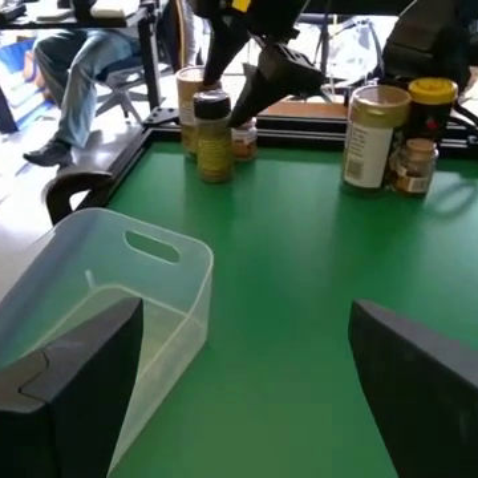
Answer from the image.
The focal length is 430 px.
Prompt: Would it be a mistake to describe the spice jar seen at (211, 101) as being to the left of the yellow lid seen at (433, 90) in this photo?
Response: no

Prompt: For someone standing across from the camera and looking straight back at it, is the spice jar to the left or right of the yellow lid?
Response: right

